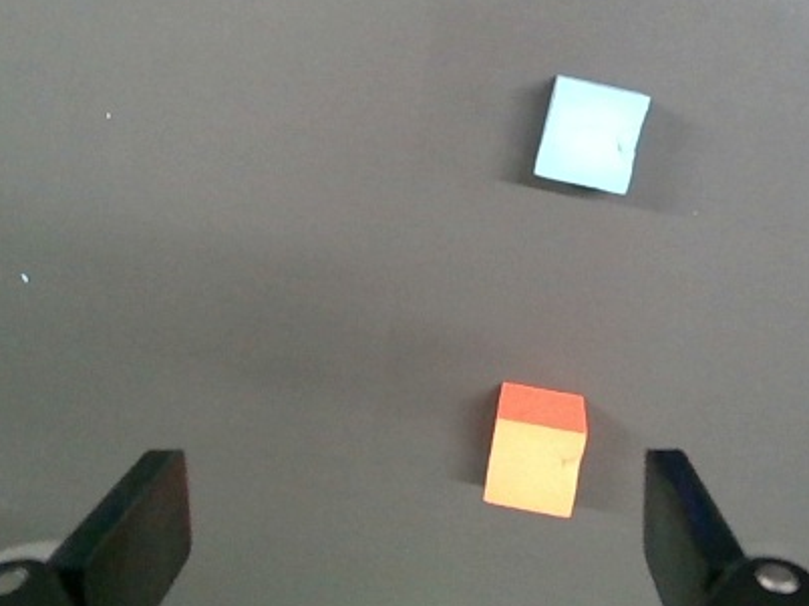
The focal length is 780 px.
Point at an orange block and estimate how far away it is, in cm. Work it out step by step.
Position in the image: (538, 441)
Edge pixels: (526, 510), (548, 392)
Size in the image = √((548 - 526)² + (510 - 392)²) = 120 px
True size ≈ 8.1 cm
Depth = focal length × true size / size in the image = 780 × 8.1 / 120 = 52.6 cm
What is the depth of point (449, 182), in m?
0.55
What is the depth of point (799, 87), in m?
0.51
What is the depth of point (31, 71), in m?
0.58
